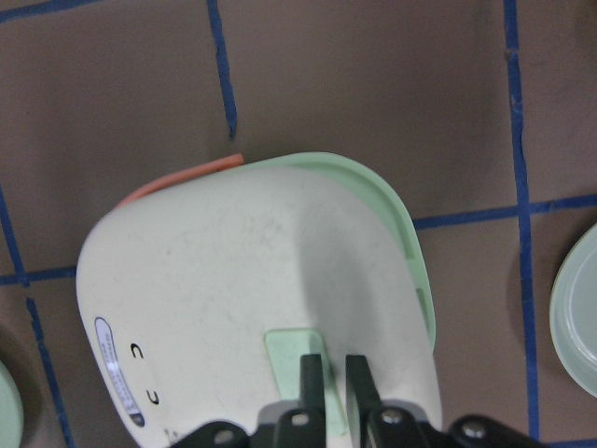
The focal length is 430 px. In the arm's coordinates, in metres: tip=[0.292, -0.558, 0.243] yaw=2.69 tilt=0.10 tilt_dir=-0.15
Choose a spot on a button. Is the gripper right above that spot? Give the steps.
Button: pixel (288, 355)
Where the gripper would land: (334, 361)
Offset right in the image ≈ -0.019 m
Offset up in the image ≈ -0.002 m
Image right, in the arm's axes = (cos(yaw), sin(yaw)) = (cos(2.69), sin(2.69)) = (-0.900, 0.436)
Image up, in the arm's axes = (-sin(yaw), cos(yaw)) = (-0.436, -0.900)
Move = offset right * image right + offset up * image up = -0.019 * (-0.900, 0.436) + (-0.002) * (-0.436, -0.900) = (0.018, -0.006) m
Target = tip + move = (0.292, -0.558) + (0.018, -0.006) = (0.310, -0.564) m
Length of the move = sqrt(0.018^2 + (-0.006)^2) = 0.019 m
Lined up (within 0.02 m)? 0.019 < 0.02, so yes
